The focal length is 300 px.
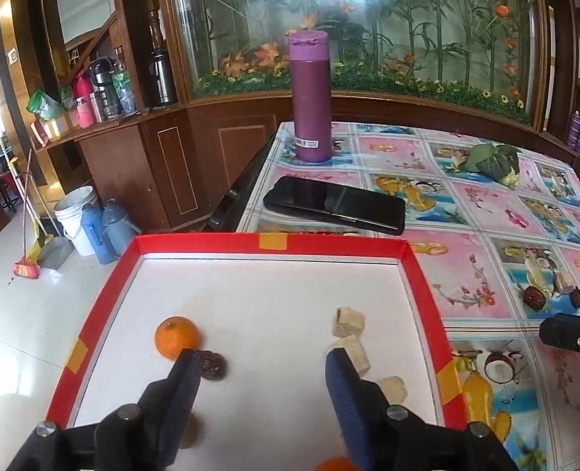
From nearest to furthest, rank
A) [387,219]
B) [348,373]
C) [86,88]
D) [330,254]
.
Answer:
[348,373] → [330,254] → [387,219] → [86,88]

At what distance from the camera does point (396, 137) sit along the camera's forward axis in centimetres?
54.5

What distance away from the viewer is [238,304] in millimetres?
224

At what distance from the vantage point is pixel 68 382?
0.455ft

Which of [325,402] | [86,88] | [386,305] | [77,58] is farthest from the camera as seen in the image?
[77,58]

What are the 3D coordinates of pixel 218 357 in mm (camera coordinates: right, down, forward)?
(-45, 76, 170)

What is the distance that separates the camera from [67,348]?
3.278ft

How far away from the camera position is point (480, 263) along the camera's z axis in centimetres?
27.4

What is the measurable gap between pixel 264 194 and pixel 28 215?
2484mm

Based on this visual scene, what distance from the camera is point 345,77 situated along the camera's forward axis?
3.892 feet

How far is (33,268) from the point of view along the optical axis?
1381 mm

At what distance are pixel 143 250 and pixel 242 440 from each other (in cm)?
19.9

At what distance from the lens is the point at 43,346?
3.270 ft

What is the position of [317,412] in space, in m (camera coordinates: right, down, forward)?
(0.019, 0.107, 0.156)

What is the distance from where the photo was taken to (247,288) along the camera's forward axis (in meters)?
0.238

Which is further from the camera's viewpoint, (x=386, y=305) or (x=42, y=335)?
(x=42, y=335)

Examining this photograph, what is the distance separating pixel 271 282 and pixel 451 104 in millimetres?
1333

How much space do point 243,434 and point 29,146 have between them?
2095mm

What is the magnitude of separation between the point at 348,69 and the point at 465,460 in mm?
1406

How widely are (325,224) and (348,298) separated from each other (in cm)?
11.9

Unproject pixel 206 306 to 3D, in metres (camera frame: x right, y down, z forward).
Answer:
(-0.066, 0.056, 0.221)

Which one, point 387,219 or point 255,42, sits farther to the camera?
point 255,42

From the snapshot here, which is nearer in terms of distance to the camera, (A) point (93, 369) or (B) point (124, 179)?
(A) point (93, 369)
